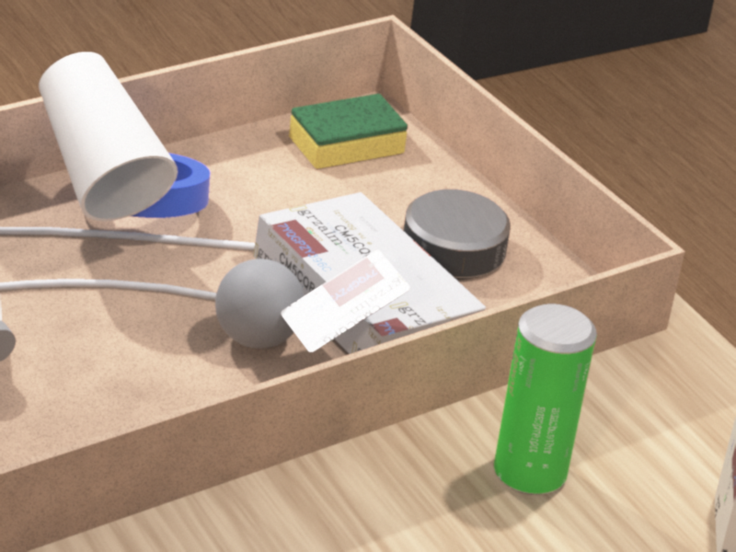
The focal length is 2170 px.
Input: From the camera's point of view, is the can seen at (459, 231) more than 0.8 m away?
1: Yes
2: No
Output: 1
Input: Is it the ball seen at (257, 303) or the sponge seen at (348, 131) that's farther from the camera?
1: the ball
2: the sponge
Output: 2
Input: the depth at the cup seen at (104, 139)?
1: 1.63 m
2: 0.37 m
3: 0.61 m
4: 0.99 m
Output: 1
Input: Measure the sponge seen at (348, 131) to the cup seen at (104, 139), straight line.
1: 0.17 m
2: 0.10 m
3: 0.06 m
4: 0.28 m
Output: 4
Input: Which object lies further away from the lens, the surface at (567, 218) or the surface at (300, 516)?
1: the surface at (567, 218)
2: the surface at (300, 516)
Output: 1
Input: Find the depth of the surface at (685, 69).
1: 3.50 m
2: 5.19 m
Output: 1
